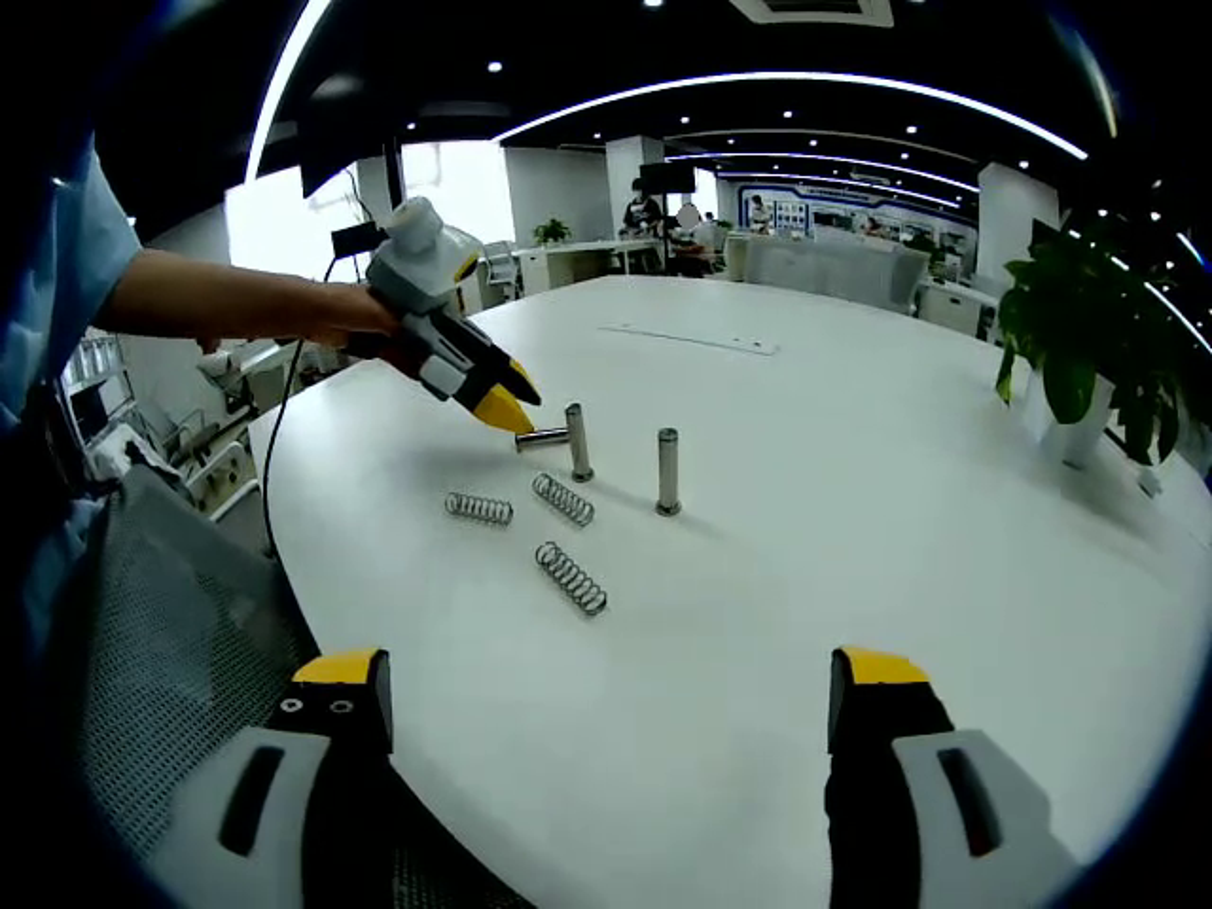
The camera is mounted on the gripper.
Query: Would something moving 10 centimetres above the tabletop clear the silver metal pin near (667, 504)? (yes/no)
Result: yes
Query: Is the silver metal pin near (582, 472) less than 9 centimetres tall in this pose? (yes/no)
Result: yes
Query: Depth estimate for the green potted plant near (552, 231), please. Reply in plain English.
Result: Roughly 387.9 centimetres.
